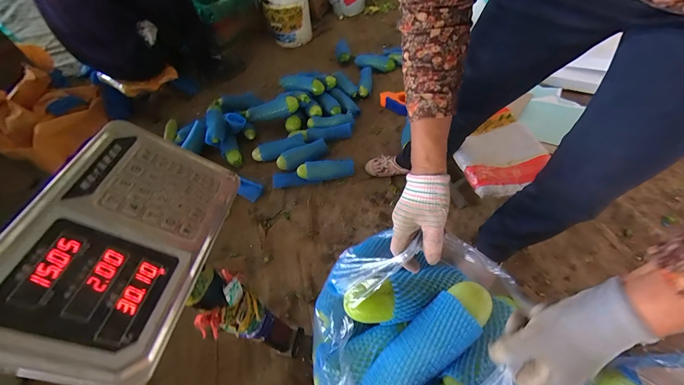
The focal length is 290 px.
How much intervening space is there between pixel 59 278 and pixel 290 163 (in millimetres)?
807

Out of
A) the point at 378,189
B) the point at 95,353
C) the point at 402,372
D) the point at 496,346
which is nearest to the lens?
the point at 95,353

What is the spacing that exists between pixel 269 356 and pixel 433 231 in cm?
59.4

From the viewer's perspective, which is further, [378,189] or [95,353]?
[378,189]

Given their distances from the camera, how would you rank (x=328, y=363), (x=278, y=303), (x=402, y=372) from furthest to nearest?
(x=278, y=303) > (x=328, y=363) > (x=402, y=372)

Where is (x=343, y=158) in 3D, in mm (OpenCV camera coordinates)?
(6, -124, 1065)

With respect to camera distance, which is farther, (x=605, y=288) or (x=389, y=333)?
(x=389, y=333)

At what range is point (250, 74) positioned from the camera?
50.07 inches

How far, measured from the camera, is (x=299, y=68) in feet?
4.724

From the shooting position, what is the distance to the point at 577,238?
2.832 ft

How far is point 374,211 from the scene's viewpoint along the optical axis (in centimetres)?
96.9

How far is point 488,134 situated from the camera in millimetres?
900

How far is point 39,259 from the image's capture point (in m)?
0.260

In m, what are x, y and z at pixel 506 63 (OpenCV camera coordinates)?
(0.293, -0.229, 0.525)

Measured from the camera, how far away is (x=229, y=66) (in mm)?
1173

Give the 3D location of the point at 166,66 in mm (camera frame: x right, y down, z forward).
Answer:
(-552, -394, 924)

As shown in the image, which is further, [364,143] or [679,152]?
[364,143]

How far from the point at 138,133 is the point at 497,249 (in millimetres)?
715

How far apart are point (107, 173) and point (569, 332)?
1.551ft

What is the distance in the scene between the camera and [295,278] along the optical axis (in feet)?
2.818

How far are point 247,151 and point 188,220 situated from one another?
77.0cm

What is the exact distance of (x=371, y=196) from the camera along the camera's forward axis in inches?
39.49

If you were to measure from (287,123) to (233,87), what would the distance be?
307 mm
